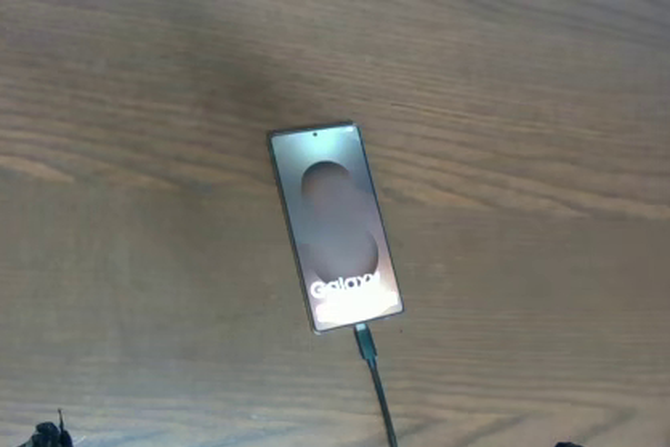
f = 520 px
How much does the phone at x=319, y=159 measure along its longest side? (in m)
The length of the phone at x=319, y=159 is about 0.163 m.
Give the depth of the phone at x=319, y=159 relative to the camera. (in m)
The phone at x=319, y=159 lies at roughly 0.423 m from the camera.
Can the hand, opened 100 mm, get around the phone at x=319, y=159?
yep
